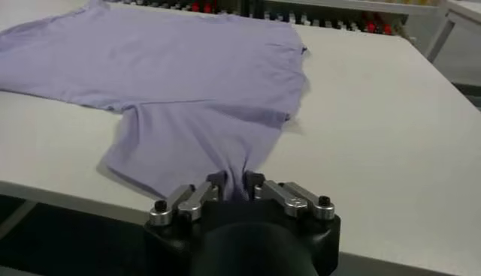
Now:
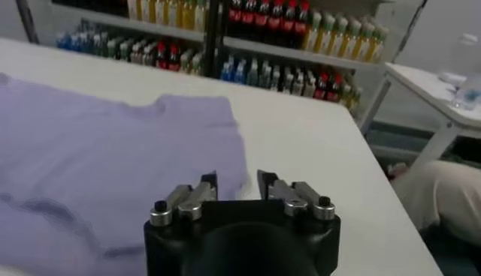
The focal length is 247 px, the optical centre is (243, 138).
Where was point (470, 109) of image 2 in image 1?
out of view
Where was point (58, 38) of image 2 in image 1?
out of view
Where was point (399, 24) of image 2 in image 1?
out of view
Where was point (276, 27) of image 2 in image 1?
out of view
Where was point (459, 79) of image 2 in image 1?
out of view
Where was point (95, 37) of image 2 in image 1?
out of view
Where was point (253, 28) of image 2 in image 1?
out of view
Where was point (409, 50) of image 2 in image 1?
out of view
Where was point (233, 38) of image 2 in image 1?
out of view
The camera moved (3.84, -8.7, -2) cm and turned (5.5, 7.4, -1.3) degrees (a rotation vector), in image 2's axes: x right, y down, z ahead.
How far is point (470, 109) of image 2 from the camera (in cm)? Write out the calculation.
Same point in image 1: out of view, so can't triangulate
Estimated depth ≈ 83.3 cm
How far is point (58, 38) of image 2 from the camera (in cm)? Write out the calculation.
Same point in image 1: out of view, so can't triangulate
Estimated depth ≈ 139.0 cm
